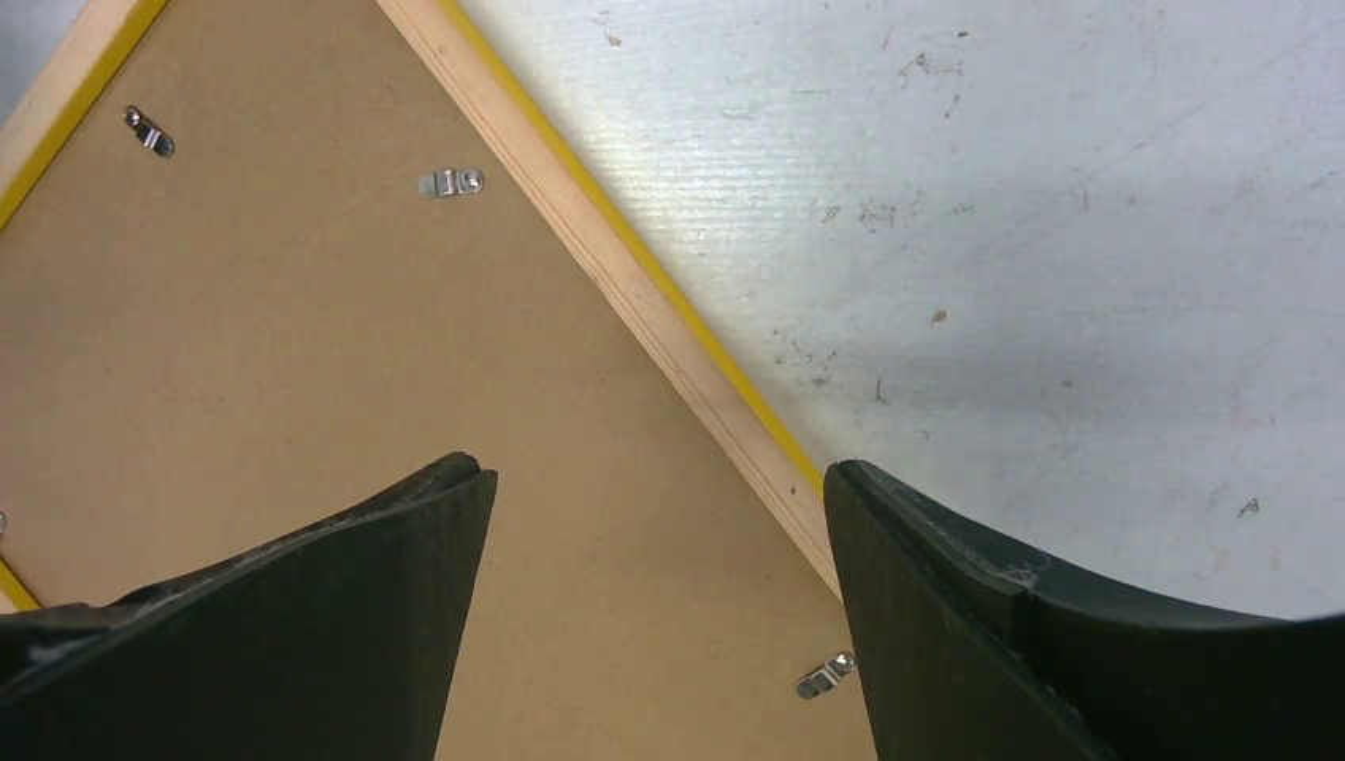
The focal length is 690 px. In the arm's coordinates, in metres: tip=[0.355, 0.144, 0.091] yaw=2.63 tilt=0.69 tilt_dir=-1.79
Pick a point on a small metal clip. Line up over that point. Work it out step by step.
Small metal clip: at (451, 181)
Where the gripper would land: (710, 390)
Offset right in the image ≈ -0.088 m
Offset up in the image ≈ 0.065 m
Image right, in the arm's axes = (cos(yaw), sin(yaw)) = (cos(2.63), sin(2.63)) = (-0.872, 0.490)
Image up, in the arm's axes = (-sin(yaw), cos(yaw)) = (-0.490, -0.872)
Move = offset right * image right + offset up * image up = -0.088 * (-0.872, 0.490) + 0.065 * (-0.490, -0.872) = (0.045, -0.100) m
New position = tip + move = (0.355, 0.144) + (0.045, -0.100) = (0.400, 0.044) m
Length of the move = sqrt(0.045^2 + (-0.100)^2) = 0.110 m
Lined up to begin with (within 0.02 m)? 0.110 >= 0.02, so no
